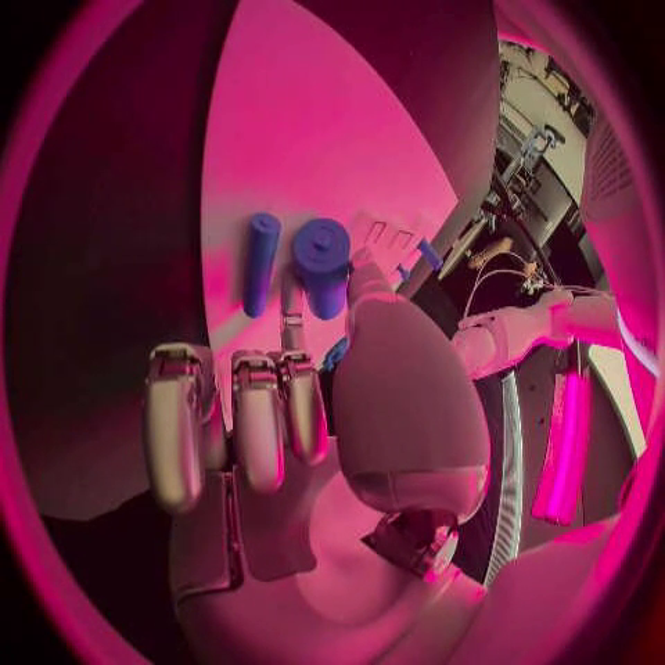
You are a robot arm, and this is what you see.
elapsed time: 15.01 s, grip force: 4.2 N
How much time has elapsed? 15.01 s
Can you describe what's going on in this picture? A robotic hand, seen through a round fisheye view with a strong pink tint, reaches toward several blue objects on a light surface.
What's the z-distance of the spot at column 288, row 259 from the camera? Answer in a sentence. The spot at column 288, row 259 lies at roughly 11.8 cm from the camera.
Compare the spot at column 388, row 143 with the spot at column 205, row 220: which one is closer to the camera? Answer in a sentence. Out of the spot at column 388, row 143 and the spot at column 205, row 220, closest to the camera is the spot at column 205, row 220.
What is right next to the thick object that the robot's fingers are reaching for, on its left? A thinner blue cylinder
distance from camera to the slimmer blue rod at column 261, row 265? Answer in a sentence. From where the picture was taken, the slimmer blue rod at column 261, row 265 is about 8.3 cm away.
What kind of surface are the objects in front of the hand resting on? They are on a smooth, pale surface that looks pink in the light.
